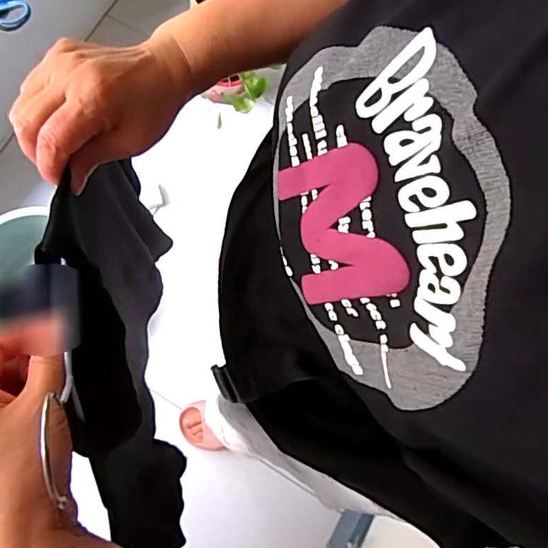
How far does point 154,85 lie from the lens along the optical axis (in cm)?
30.6

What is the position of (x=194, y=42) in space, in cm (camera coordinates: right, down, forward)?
(-5.0, -14.7, 31.9)

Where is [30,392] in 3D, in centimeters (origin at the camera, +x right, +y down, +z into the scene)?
(-12.5, 6.1, 26.4)

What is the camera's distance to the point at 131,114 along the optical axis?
0.990 feet

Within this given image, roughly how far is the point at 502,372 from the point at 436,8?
13.4 centimetres

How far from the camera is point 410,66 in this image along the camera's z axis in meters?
0.215

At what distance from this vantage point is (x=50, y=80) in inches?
11.30

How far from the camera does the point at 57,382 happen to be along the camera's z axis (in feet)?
0.902

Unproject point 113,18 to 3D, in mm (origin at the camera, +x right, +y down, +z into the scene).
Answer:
(-449, -717, 1375)

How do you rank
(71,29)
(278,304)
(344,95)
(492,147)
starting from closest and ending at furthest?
(492,147), (344,95), (278,304), (71,29)

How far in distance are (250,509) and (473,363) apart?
1.170 metres

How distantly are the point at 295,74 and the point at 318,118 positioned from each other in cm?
4.1

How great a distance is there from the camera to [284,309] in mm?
348

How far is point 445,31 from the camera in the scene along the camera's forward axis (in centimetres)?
20.3

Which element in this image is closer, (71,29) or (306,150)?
(306,150)

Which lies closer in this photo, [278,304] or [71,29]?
[278,304]

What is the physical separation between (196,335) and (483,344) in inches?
42.34

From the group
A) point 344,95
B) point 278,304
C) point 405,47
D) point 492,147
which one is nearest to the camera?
point 492,147

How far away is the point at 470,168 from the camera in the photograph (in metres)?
0.197

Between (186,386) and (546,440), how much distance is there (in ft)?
3.552

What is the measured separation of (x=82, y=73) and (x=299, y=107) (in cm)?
12.4

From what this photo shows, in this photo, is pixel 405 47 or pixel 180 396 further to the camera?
pixel 180 396

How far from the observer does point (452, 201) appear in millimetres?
207
